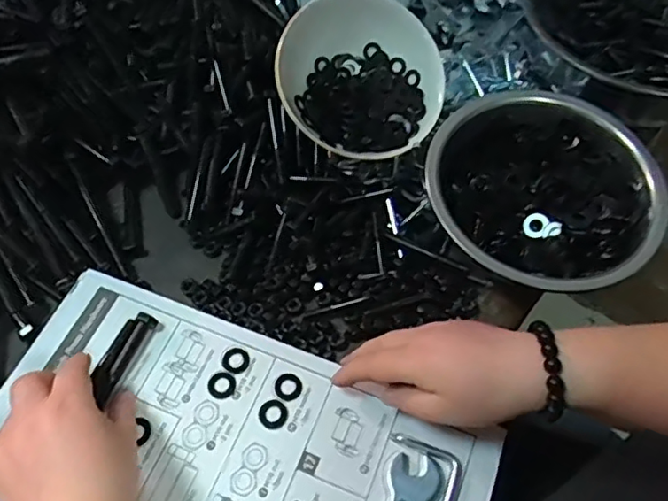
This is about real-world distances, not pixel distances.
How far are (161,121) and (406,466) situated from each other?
0.349m

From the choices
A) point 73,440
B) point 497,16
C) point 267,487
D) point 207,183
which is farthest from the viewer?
point 497,16

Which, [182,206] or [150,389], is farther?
[182,206]

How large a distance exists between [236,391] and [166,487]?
0.247ft

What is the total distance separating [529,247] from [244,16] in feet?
0.983

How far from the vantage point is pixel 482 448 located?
1.277ft

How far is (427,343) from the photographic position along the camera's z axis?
36.1cm

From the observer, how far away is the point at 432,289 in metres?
0.466

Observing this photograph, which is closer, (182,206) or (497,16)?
(182,206)

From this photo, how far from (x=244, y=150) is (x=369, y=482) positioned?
0.278 metres

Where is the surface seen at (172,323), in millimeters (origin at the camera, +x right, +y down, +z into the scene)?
(-121, 55, 445)

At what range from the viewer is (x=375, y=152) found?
18.28 inches

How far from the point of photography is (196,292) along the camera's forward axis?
46.7cm

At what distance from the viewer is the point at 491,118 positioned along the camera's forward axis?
1.631 feet

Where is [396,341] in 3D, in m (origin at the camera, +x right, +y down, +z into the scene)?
(0.040, 0.058, 0.376)

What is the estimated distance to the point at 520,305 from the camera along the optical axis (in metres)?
0.464

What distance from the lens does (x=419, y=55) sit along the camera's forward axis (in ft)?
1.613

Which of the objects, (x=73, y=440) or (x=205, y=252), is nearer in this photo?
(x=73, y=440)

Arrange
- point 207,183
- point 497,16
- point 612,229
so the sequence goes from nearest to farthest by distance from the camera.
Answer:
point 612,229 < point 207,183 < point 497,16

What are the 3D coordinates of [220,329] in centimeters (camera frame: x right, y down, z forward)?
(-8.5, 5.9, 44.1)

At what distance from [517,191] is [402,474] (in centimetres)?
24.2

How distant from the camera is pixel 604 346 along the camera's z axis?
342 millimetres

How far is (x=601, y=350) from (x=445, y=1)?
17.75 inches
